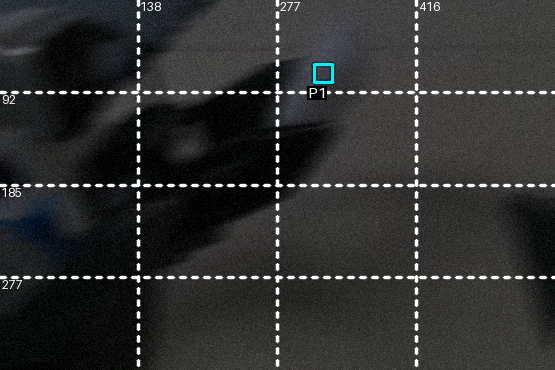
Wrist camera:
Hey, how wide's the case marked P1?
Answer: Just about 2.6 cm.
